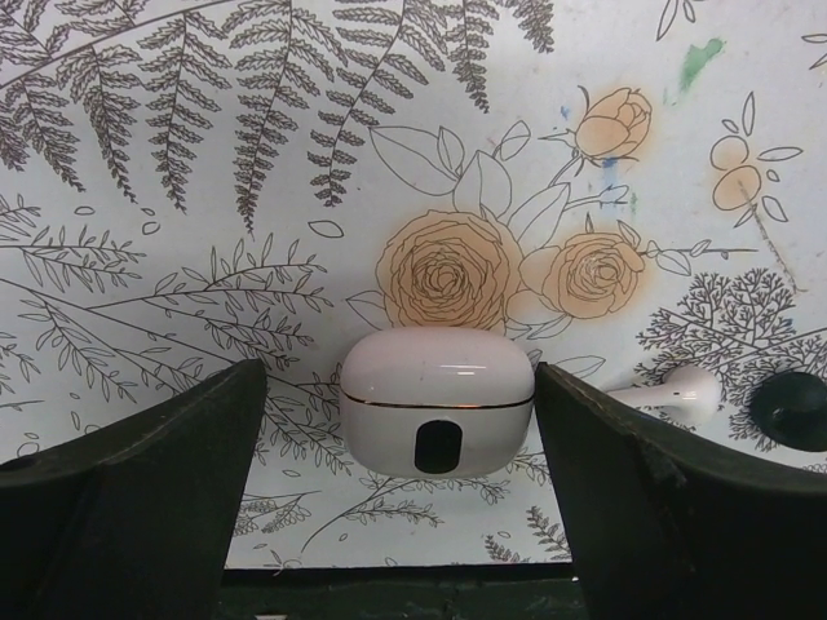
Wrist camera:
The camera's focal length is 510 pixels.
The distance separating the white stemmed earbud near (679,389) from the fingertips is 0.081 m.
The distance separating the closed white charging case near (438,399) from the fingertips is 0.022 m.
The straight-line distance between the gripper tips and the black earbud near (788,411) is 0.122 m.
